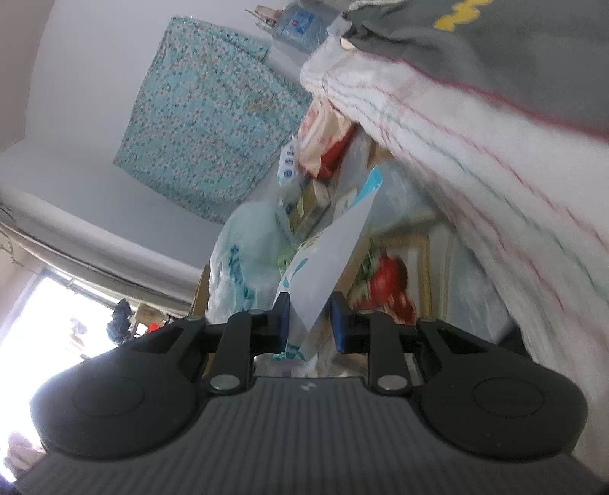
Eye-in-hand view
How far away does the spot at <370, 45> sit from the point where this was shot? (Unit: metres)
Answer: 0.289 metres
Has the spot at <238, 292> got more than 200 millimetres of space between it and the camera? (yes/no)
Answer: Yes
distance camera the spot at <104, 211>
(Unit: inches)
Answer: 62.2 inches
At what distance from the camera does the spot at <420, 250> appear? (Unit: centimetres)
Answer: 19.4 centimetres
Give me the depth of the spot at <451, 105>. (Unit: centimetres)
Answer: 14.3 centimetres
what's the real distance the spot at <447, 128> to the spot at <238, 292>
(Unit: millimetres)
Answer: 318 millimetres
